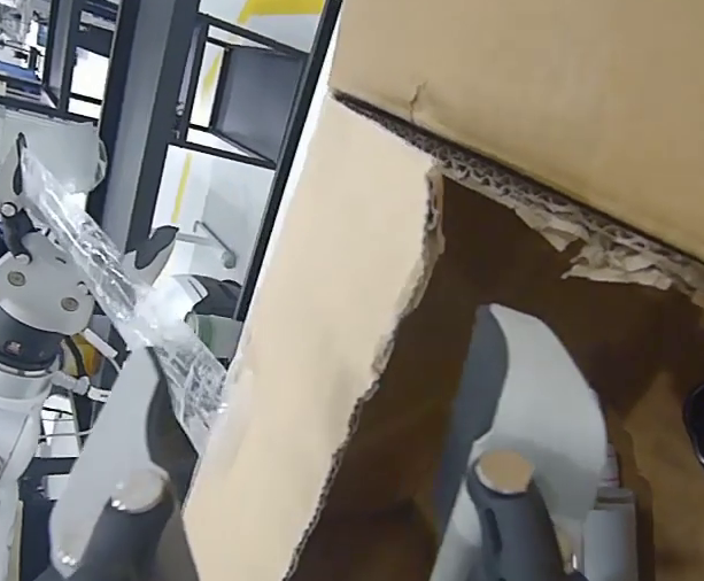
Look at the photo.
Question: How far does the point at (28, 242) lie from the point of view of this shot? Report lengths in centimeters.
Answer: 37.8

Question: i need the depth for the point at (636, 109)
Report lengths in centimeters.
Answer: 10.0

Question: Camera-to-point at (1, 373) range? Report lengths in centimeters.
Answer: 39.0

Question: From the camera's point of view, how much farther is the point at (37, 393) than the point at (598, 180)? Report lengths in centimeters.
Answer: 30.5

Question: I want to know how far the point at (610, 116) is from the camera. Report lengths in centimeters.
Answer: 10.4

